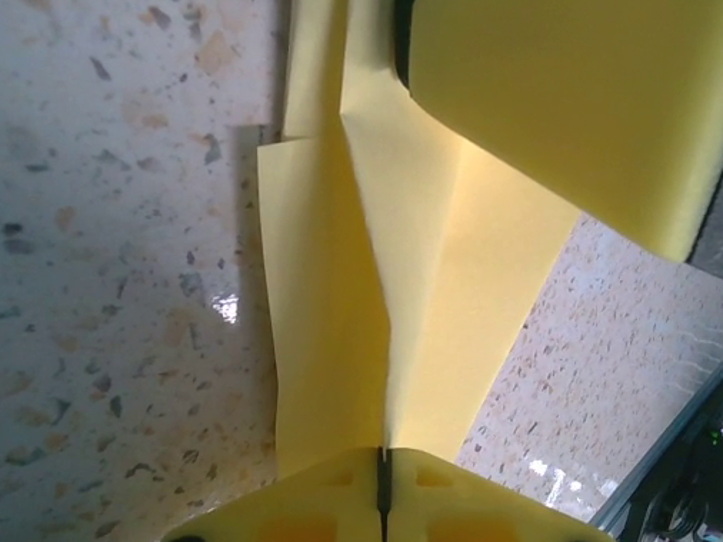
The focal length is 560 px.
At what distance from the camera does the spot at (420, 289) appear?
10.8 centimeters or so.
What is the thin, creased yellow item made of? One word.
Paper
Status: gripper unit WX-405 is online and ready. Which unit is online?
WX-405
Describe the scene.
A folded piece of yellow paper lies on a shiny, pale speckled surface. Yellow gripper fingers reach in from the bottom, and a larger yellow object with rounded edges fills the upper right. Some dark items are partly visible in the lower right corner.
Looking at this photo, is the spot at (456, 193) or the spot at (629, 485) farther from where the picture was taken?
The spot at (629, 485) is the more distant one.
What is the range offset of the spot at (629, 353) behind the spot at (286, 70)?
The spot at (629, 353) sits 15.7 centimeters further back.
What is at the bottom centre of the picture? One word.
Gripper
